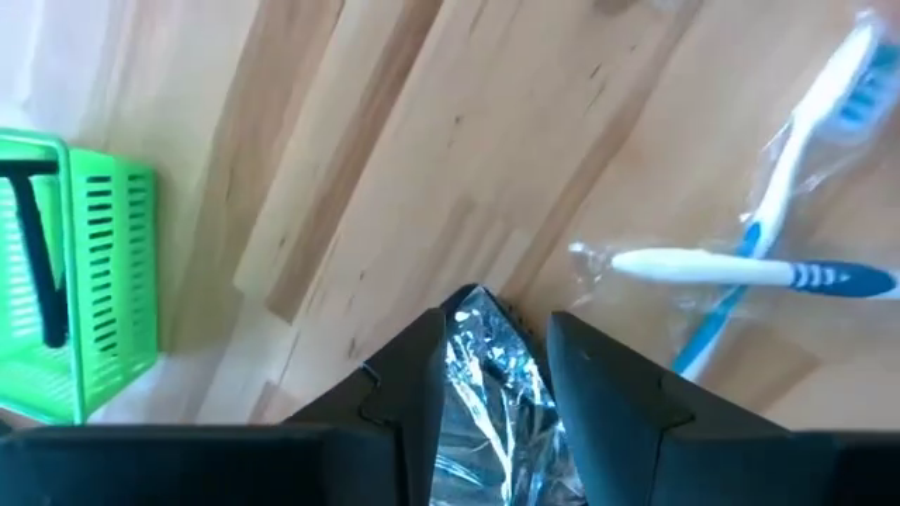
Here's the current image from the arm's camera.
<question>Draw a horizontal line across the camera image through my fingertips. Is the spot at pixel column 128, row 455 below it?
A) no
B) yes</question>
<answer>B)</answer>
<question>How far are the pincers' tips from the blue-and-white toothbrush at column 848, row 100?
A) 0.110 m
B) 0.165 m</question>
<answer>B)</answer>
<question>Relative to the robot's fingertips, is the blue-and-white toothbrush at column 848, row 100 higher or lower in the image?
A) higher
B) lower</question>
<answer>A)</answer>
